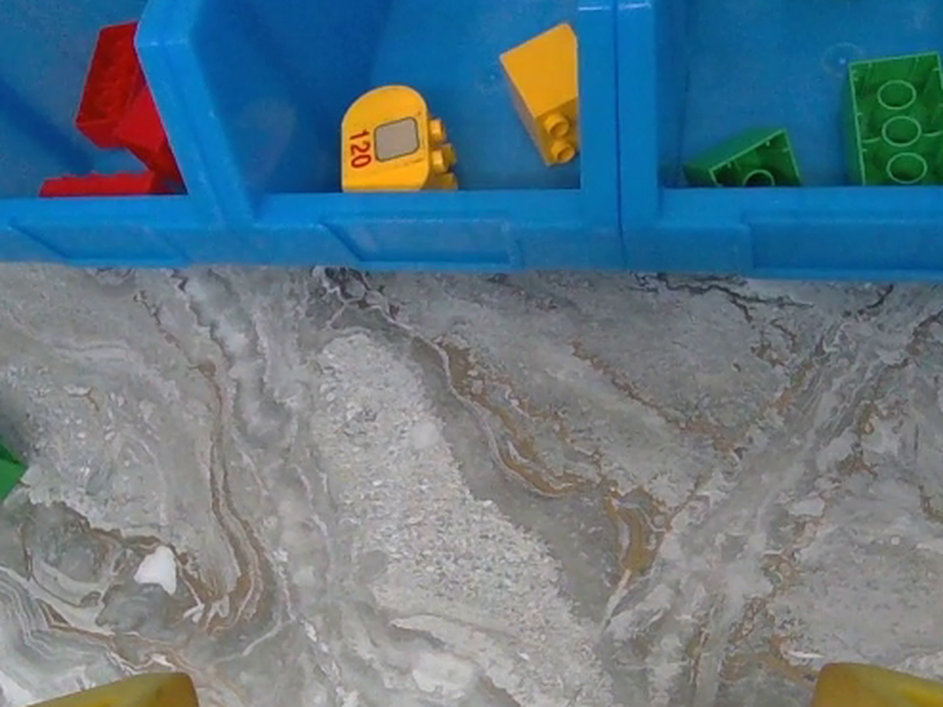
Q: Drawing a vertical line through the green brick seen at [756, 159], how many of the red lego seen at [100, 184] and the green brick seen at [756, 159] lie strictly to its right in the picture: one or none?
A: None
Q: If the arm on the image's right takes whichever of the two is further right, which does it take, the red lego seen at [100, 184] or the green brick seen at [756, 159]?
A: The green brick
